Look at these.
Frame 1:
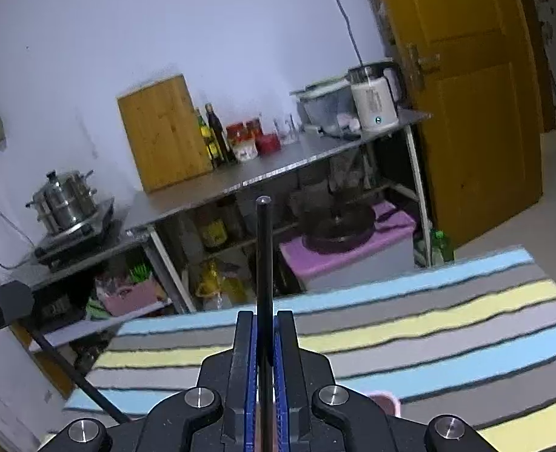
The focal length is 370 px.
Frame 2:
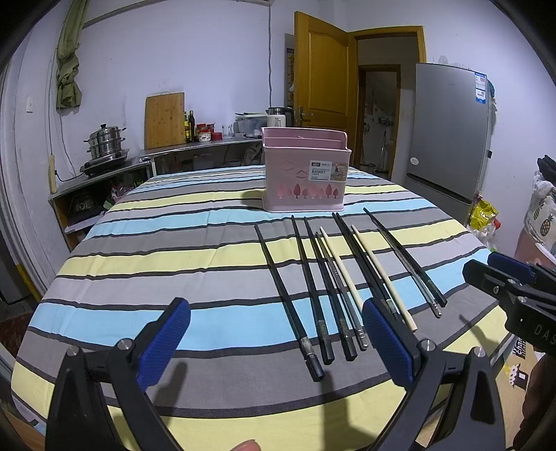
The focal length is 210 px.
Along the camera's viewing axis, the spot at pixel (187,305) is 0.1 metres out.
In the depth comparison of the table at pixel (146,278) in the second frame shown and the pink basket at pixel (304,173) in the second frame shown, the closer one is the table.
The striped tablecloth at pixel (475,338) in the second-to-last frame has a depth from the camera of 0.4 metres.
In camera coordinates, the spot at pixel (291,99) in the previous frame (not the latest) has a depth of 1.6 metres.
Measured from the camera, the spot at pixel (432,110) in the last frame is 0.8 metres away.
